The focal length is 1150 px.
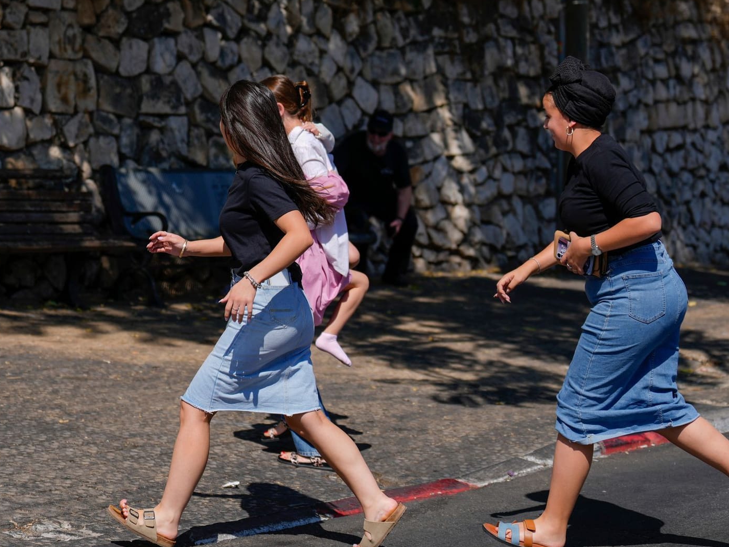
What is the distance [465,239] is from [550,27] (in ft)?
10.4

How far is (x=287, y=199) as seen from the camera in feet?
13.4

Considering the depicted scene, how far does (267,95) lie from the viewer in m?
4.31

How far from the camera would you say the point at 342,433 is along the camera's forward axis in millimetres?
4242

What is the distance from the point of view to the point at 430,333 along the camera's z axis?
942 cm

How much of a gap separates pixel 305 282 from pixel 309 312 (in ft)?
3.31

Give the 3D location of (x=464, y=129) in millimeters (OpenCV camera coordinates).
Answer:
(1170, -1682, 13450)

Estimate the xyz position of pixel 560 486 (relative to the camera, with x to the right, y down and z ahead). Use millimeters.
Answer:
(720, 781, 4214)

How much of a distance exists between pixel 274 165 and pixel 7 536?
1669mm

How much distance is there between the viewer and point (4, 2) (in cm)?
985

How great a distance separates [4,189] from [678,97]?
32.9ft

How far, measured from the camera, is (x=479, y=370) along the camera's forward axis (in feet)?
26.6

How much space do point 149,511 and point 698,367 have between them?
17.9ft

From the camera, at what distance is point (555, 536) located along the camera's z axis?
14.0 feet

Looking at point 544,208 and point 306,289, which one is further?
point 544,208

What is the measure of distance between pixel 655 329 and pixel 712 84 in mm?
13475

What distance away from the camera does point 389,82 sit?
12.7 m

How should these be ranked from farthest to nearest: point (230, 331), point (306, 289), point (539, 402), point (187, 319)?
point (187, 319), point (539, 402), point (306, 289), point (230, 331)

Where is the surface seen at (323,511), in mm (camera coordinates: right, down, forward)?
(-171, 1002, 4872)

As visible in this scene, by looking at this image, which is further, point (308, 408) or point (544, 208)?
point (544, 208)

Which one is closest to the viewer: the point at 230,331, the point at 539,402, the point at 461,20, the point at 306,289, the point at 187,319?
the point at 230,331

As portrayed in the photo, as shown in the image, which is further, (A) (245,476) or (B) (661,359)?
(A) (245,476)

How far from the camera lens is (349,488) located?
16.9 feet
